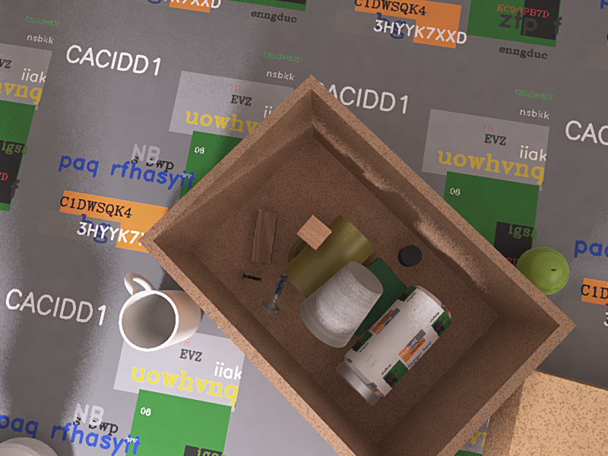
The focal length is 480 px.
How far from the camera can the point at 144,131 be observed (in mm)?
708

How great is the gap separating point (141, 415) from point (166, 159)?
0.357 m

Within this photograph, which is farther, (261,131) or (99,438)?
(99,438)

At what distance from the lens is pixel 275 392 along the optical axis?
2.147 ft

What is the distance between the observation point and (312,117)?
0.617 meters

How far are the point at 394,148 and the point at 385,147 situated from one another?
0.181m

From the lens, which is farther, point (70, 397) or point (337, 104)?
point (70, 397)

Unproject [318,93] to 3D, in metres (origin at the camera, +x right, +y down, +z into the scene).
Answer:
(0.015, -0.147, 0.529)

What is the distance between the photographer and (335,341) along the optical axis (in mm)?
539

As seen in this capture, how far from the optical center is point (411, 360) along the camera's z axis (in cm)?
57.5

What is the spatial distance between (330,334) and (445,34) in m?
0.474

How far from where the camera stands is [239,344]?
19.57 inches

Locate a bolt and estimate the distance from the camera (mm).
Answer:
[271, 305], 596 mm

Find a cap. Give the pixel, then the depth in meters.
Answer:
(410, 255), 0.642 meters

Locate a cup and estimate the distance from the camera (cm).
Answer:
(341,304), 52.5 cm

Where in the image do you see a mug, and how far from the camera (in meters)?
(326, 256), 0.591 meters

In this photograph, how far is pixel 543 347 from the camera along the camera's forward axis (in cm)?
48.7

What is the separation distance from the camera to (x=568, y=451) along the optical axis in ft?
1.831

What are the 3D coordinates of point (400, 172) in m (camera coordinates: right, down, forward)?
(0.103, -0.059, 0.515)

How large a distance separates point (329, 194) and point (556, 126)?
0.338 metres

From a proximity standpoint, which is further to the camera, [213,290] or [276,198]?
[276,198]
